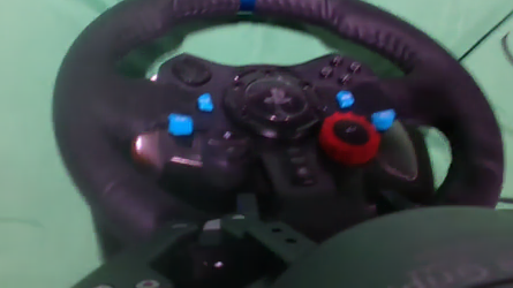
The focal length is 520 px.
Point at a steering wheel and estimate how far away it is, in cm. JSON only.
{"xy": [210, 133], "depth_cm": 31.2}
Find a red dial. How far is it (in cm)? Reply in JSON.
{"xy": [348, 136], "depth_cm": 31.2}
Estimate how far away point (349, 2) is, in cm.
41.5
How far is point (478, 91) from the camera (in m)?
0.340
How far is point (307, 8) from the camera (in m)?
0.424
